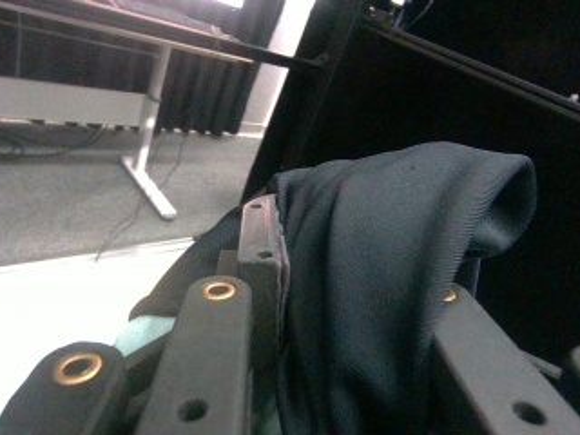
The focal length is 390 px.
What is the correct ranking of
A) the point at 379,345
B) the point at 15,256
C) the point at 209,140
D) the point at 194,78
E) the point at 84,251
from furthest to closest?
the point at 209,140, the point at 194,78, the point at 84,251, the point at 15,256, the point at 379,345

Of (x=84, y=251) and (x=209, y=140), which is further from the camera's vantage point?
(x=209, y=140)

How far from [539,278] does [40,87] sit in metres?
1.754

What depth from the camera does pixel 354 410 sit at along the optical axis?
7.0 cm

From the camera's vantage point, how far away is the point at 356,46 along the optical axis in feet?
4.645

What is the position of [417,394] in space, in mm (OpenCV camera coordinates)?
(21, 29, 65)

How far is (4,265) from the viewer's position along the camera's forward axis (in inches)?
44.07

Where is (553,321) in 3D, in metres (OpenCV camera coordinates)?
(0.703, 0.279, 1.086)

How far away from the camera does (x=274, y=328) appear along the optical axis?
8.0 centimetres

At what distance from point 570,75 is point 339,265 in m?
1.290

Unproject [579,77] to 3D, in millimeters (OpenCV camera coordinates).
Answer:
(749, -366, 1059)

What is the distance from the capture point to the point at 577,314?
105.2 centimetres

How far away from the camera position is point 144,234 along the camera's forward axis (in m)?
1.483

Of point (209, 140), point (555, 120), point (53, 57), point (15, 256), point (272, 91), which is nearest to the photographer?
point (555, 120)

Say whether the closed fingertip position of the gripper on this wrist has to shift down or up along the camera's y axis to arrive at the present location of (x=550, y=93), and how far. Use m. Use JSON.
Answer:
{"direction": "up", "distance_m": 0.336}

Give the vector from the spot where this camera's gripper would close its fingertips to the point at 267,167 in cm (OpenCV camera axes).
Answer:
(-10.0, -21.3, 151.2)

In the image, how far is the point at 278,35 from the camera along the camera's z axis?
235.7 centimetres

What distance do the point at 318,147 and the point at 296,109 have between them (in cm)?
17.6

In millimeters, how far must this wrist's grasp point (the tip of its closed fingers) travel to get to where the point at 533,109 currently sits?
1220

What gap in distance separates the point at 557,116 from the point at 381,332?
1238 millimetres

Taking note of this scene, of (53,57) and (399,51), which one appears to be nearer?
(399,51)

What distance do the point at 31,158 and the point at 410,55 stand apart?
5.091ft

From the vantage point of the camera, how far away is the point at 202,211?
5.833 ft

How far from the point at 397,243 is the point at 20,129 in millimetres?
2150

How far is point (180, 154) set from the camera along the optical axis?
85.07 inches

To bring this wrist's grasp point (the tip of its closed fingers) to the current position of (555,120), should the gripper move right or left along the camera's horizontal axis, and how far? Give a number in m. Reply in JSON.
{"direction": "right", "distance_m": 0.691}

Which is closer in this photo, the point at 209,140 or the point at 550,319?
the point at 550,319
